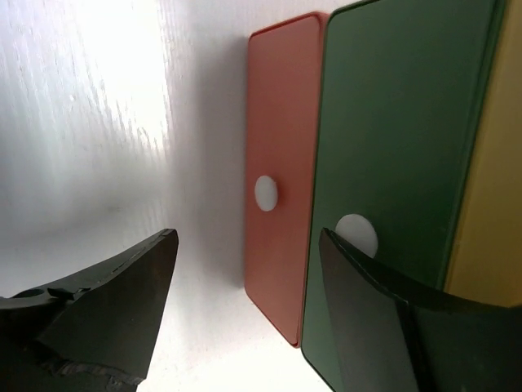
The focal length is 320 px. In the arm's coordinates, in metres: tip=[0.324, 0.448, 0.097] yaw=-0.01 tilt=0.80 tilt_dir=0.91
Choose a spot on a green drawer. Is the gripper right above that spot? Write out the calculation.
Green drawer: at (409, 61)
Where the gripper would land: (190, 198)
Gap right in the picture ≈ 0.035 m
Gap up in the picture ≈ 0.073 m
Picture right, in the arm's axes = (cos(yaw), sin(yaw)) = (cos(-0.01), sin(-0.01)) = (1.000, -0.010)
Picture up, in the arm's axes = (-sin(yaw), cos(yaw)) = (0.010, 1.000)
Move = gap right * picture right + gap up * picture up = 0.035 * (1.000, -0.010) + 0.073 * (0.010, 1.000) = (0.036, 0.073) m
Goal = tip + move = (0.324, 0.448) + (0.036, 0.073) = (0.360, 0.521) m
Length of the move = sqrt(0.036^2 + 0.073^2) = 0.081 m
Lined up (within 0.02 m)? 0.081 >= 0.02, so no
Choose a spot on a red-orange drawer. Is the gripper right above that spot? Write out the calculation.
Red-orange drawer: at (285, 51)
Where the gripper would land: (190, 198)
Gap right in the picture ≈ 0.040 m
Gap up in the picture ≈ 0.087 m
Picture right, in the arm's axes = (cos(yaw), sin(yaw)) = (cos(-0.01), sin(-0.01)) = (1.000, -0.010)
Picture up, in the arm's axes = (-sin(yaw), cos(yaw)) = (0.010, 1.000)
Move = gap right * picture right + gap up * picture up = 0.040 * (1.000, -0.010) + 0.087 * (0.010, 1.000) = (0.041, 0.087) m
Goal = tip + move = (0.324, 0.448) + (0.041, 0.087) = (0.365, 0.535) m
Length of the move = sqrt(0.041^2 + 0.087^2) = 0.096 m
Lined up (within 0.02 m)? 0.096 >= 0.02, so no
